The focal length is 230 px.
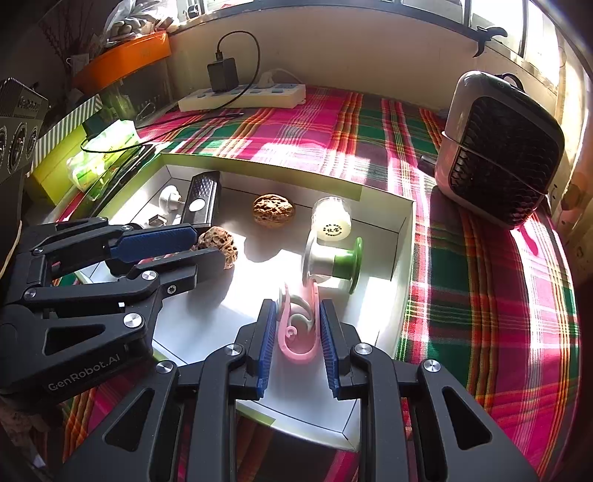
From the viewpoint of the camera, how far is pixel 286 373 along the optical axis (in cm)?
11.3

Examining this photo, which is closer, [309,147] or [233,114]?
[309,147]

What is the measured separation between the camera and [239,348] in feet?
0.259

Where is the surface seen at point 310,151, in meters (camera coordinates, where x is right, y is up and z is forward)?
(0.017, 0.107, 0.233)

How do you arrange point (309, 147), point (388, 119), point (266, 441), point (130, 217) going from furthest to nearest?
1. point (388, 119)
2. point (309, 147)
3. point (130, 217)
4. point (266, 441)

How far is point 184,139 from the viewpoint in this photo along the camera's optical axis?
0.281 metres

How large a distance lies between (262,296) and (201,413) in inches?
3.73

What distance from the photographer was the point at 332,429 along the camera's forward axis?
92 millimetres

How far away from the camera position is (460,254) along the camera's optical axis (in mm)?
151

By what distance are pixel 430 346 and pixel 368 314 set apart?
0.048 metres

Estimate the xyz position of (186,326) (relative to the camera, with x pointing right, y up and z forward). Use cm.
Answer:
(-7.0, -5.0, 13.0)

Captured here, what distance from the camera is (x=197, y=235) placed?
149 millimetres

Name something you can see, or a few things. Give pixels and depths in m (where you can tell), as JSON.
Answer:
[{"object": "white jar", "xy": [332, 221], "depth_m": 0.143}, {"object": "charger", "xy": [223, 75], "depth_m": 0.312}, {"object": "pink hook-shaped clip", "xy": [298, 330], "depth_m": 0.112}, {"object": "dark walnut", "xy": [219, 247]}, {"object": "green-and-white spool", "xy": [334, 265], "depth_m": 0.122}, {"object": "small fan heater", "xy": [500, 148]}]

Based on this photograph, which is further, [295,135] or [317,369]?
[295,135]

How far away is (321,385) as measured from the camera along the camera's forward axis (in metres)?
0.108

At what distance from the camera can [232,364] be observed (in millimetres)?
72

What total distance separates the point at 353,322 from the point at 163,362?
0.103 m

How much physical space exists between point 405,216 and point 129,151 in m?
0.387
